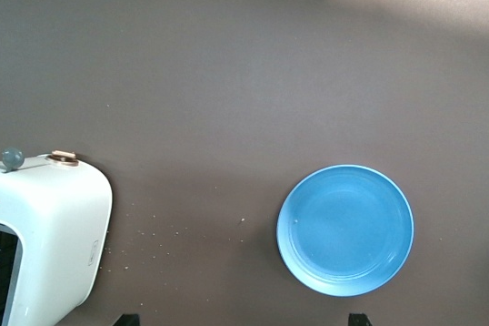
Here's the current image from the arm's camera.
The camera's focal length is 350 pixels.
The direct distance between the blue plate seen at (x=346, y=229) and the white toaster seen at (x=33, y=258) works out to 0.405 metres.
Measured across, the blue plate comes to 0.201 metres.
